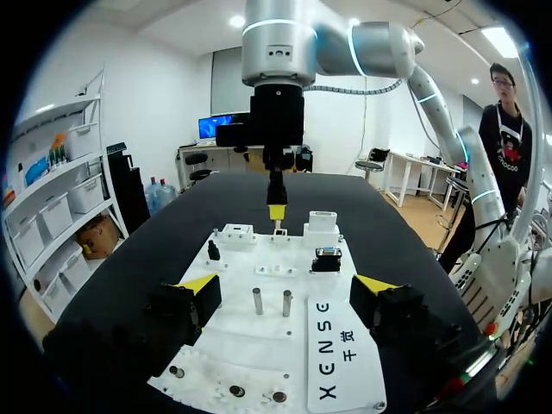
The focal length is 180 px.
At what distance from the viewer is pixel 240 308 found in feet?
0.606

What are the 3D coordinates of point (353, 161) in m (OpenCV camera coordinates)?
(1.157, -0.825, 2.832)

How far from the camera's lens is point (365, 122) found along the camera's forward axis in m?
2.534

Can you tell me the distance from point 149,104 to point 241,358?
2574 millimetres

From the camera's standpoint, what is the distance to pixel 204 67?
2.269m

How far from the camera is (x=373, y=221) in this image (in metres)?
0.408

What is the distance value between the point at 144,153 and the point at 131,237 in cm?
203.3

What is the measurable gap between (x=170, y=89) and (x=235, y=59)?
1406 mm

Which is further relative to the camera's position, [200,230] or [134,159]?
[134,159]

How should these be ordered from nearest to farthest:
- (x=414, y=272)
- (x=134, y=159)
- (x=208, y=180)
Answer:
(x=414, y=272) → (x=208, y=180) → (x=134, y=159)

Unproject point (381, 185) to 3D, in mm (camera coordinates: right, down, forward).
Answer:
(1609, -412, 2687)

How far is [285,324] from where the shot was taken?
168 millimetres

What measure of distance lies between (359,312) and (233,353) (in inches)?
5.26

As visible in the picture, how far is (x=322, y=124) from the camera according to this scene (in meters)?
2.655

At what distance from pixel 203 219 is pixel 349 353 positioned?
392 mm

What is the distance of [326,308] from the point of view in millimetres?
189

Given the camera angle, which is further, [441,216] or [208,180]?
[441,216]

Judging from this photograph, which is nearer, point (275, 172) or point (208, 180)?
point (275, 172)

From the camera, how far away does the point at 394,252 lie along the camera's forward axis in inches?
11.56

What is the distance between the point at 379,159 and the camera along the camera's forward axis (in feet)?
6.463

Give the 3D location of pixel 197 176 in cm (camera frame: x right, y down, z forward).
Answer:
(-97.7, -38.9, 186.8)

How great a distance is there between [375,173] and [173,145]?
3.125 m

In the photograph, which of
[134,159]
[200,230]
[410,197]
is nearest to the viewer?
[200,230]
